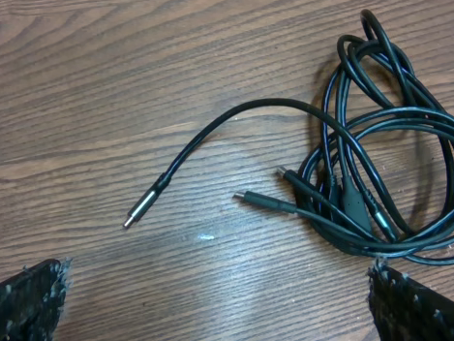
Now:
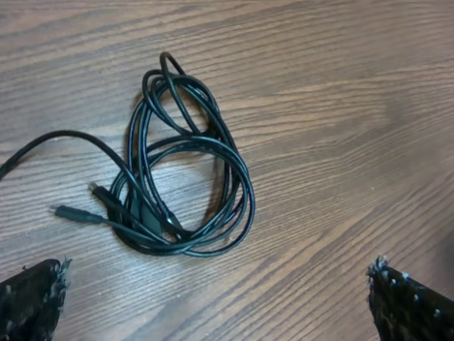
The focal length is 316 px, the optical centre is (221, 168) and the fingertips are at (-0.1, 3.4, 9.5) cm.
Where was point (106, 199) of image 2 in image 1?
[302, 184]
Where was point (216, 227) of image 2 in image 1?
[452, 225]
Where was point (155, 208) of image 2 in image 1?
[367, 197]
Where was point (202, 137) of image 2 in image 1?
[419, 109]
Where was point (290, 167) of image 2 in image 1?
out of view
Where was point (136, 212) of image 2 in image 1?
[336, 203]
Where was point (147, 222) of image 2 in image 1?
[351, 215]
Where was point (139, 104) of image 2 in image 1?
[332, 74]
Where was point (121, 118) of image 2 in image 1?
[302, 96]
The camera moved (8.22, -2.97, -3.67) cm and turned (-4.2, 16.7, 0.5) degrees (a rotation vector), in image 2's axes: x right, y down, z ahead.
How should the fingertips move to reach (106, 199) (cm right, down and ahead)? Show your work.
Same point in image 1: (302, 184)
Lens distortion: small
Without the rotation = (302, 184) rotated by (4.2, -16.7, -0.5) degrees = (208, 160)
Parallax in x = 208 - 106 = 102 px
Pixels from centre = 208 - 221 = -13 px
Depth = (focal length * move right - pixels from centre * move ahead) / parallax = (316 * 8.22 - (-13) * (-3.67)) / 102 = (2597.52 - 47.71) / 102 = 2549.81 / 102 = 25.0 cm
Right of the camera = (x - centre x) * depth / focal length = (106 - 221) * 25.0 / 316 = -9.1 cm
Down from the camera = (y - centre y) * depth / focal length = (199 - 168) * 25.0 / 316 = 2.5 cm
Offset = (right, down, depth) - fingertips = (-9.1, 2.5, 25.0) - (-0.1, 3.4, 9.5) = (-9.0, -0.9, 15.5) cm
Between the fingers? no
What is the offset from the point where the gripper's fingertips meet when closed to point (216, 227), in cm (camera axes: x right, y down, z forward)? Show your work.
Same point in image 1: (452, 225)
Lens distortion: small
Without the rotation = (452, 225) rotated by (4.2, -16.7, -0.5) degrees = (332, 193)
Parallax in x = 332 - 216 = 116 px
Pixels from centre = 332 - 221 = 111 px
Depth = (focal length * move right - pixels from centre * move ahead) / parallax = (316 * 8.22 - 111 * (-3.67)) / 116 = (2597.52 - (-407.37)) / 116 = 3004.89 / 116 = 25.9 cm
Right of the camera = (x - centre x) * depth / focal length = (216 - 221) * 25.9 / 316 = -0.4 cm
Down from the camera = (y - centre y) * depth / focal length = (227 - 168) * 25.9 / 316 = 4.8 cm
Offset = (right, down, depth) - fingertips = (-0.4, 4.8, 25.9) - (-0.1, 3.4, 9.5) = (-0.3, 1.4, 16.4) cm
Between the fingers? no
